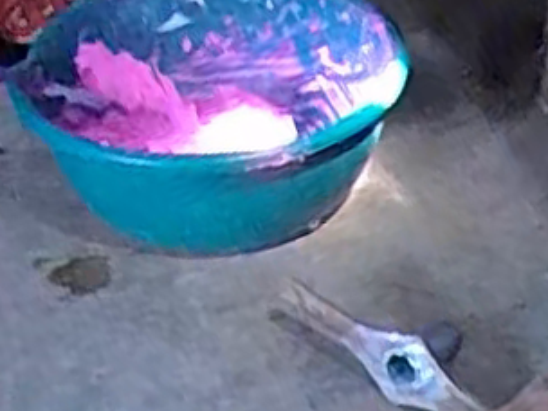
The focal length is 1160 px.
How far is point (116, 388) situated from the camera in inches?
45.29

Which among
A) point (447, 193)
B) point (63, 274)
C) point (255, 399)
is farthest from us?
point (447, 193)

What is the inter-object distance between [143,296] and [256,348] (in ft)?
0.49

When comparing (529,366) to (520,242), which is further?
(520,242)

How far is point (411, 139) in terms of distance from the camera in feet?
5.04

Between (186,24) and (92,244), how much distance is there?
38.0cm

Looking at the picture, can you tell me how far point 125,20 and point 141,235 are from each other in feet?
0.97

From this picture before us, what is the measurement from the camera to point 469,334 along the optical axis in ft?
3.85

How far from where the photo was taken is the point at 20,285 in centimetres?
127.4

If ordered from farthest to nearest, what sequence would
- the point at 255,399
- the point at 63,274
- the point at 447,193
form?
the point at 447,193
the point at 63,274
the point at 255,399

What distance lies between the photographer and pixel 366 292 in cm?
123.9

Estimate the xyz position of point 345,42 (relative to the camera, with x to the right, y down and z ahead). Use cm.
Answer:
(9.5, -21.7, 155.7)

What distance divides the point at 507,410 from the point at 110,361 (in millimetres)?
401

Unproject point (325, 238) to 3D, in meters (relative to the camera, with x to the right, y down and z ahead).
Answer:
(0.064, 0.041, 1.436)

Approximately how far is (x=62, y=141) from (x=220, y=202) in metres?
0.18

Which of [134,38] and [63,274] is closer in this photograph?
[63,274]

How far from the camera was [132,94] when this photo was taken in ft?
4.61

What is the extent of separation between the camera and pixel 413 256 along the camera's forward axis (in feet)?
4.39

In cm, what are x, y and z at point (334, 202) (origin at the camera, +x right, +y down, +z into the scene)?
(7.3, -0.3, 140.9)

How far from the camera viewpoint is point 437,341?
116.6cm

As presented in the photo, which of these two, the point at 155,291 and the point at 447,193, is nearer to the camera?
the point at 155,291

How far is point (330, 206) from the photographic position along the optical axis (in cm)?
142.2

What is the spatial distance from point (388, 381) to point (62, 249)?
431mm
